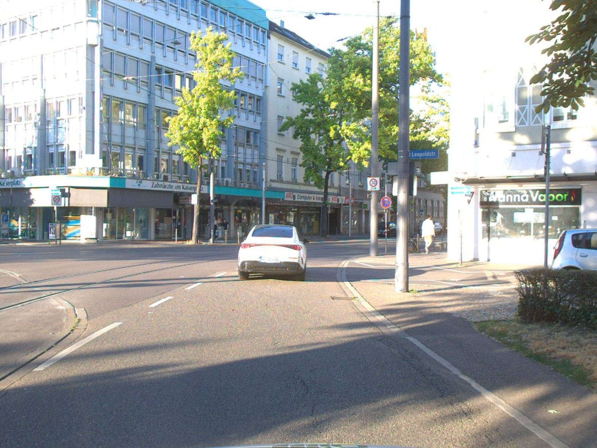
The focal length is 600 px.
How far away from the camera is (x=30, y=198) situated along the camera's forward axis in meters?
38.4

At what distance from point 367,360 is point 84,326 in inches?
168

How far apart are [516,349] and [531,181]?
1840cm

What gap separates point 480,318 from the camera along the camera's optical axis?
9956 millimetres

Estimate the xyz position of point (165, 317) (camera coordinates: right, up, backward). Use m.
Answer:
(-2.15, -1.44, -9.73)

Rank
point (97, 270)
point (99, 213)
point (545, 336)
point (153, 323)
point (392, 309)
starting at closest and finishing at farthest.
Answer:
1. point (545, 336)
2. point (153, 323)
3. point (392, 309)
4. point (97, 270)
5. point (99, 213)

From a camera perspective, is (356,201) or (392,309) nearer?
(392,309)

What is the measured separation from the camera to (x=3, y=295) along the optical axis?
11859mm

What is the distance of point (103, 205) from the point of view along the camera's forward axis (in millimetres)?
36858

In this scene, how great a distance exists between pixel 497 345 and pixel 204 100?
35352 millimetres

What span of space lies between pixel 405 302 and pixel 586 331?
4.44 meters

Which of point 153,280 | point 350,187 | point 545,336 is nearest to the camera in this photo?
point 545,336

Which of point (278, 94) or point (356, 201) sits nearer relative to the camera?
point (278, 94)

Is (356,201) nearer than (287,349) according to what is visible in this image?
No

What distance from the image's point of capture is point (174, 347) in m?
7.36

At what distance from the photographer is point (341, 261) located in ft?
83.0

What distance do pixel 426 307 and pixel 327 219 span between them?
56.3 meters

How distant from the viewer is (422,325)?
31.0ft

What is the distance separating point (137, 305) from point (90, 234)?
96.6ft

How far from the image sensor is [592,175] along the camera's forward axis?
22.5 m

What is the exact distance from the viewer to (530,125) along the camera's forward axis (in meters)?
24.6

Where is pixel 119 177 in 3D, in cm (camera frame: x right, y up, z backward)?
(-1101, 271, -3693)

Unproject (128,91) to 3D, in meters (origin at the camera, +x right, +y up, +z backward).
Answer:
(-11.72, 8.67, -41.19)
